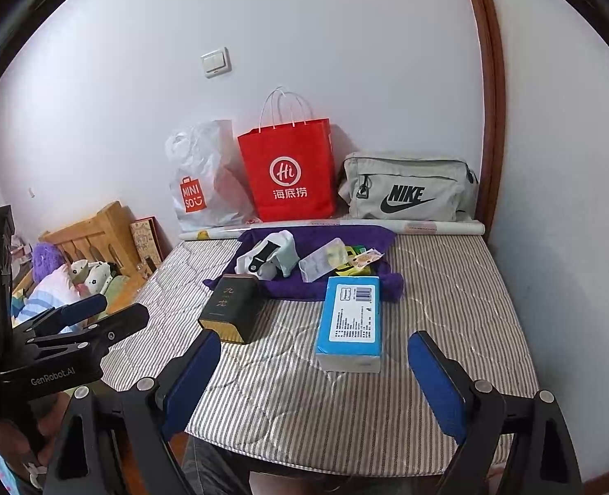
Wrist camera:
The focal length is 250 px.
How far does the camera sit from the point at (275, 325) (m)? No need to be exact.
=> 0.44
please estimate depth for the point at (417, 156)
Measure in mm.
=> 579
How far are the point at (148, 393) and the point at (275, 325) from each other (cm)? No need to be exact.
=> 39
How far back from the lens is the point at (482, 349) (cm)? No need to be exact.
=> 32
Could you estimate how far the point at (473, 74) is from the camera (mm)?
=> 477
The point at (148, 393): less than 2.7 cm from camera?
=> no
